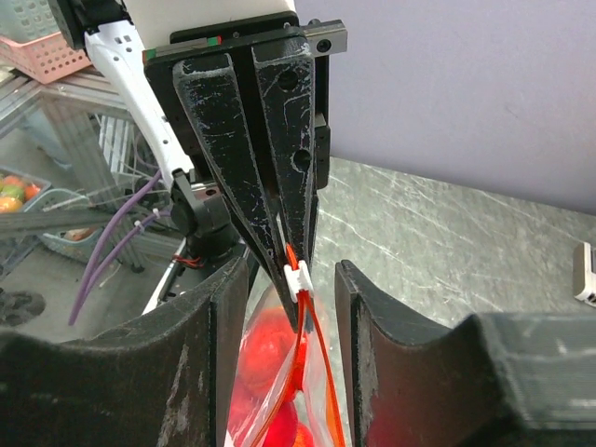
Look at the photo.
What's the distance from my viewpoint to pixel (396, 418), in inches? From where the picture was taken, pixel (396, 418) is about 2.5 in away.
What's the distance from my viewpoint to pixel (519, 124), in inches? From where the picture was taken, pixel (519, 124) is about 23.2 in away.
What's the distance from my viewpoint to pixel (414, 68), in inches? From where the picture was taken, pixel (414, 68) is about 22.1 in away.
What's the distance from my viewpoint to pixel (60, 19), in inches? From where the picture was taken, pixel (60, 19) is about 15.8 in away.
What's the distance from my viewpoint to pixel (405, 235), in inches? From where the picture was taken, pixel (405, 235) is about 22.8 in away.
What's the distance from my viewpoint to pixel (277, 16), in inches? From where the picture was taken, pixel (277, 16) is about 4.9 in away.
